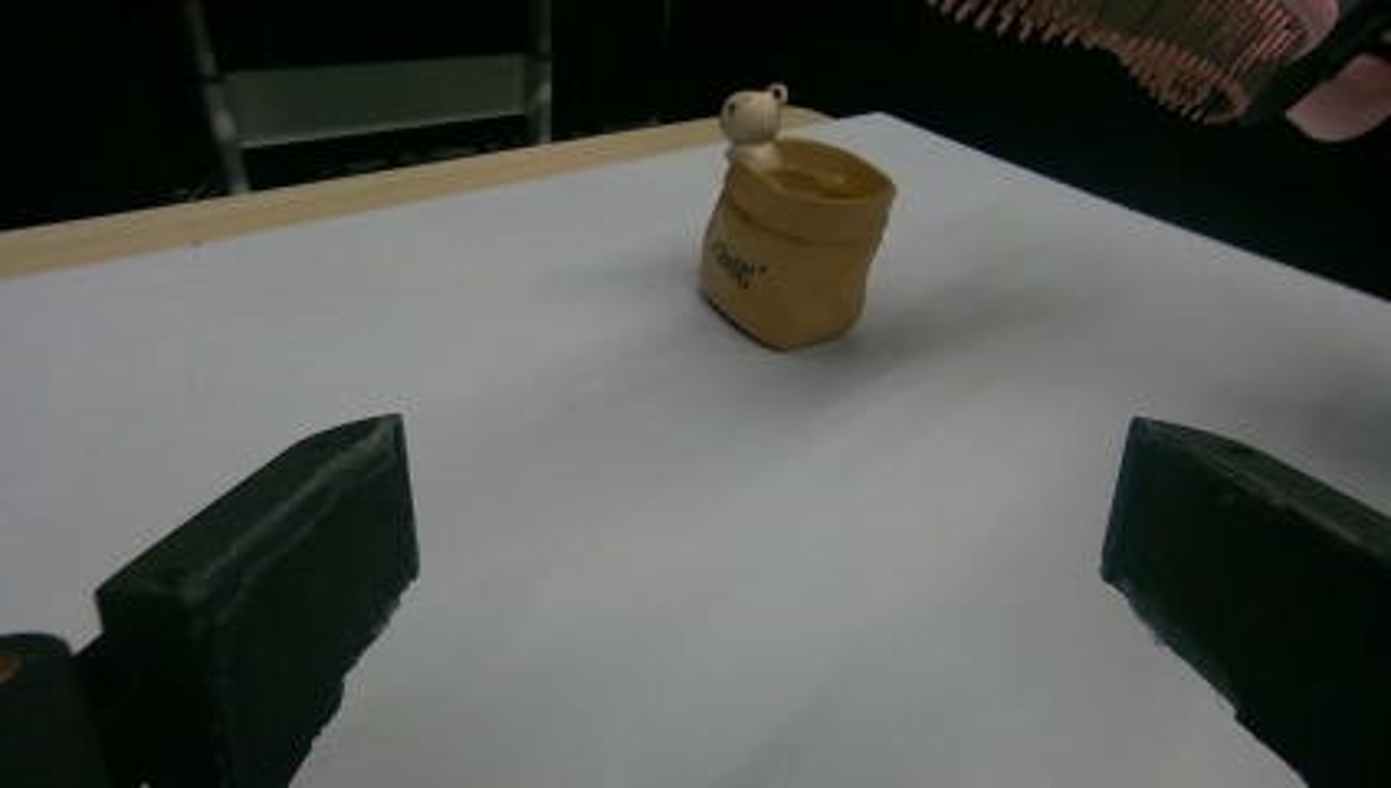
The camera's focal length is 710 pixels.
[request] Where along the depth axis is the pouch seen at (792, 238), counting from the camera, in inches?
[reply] Around 12.0in.
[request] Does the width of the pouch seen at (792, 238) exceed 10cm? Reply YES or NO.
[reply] NO
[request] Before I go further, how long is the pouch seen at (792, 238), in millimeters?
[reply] Probably 108mm.
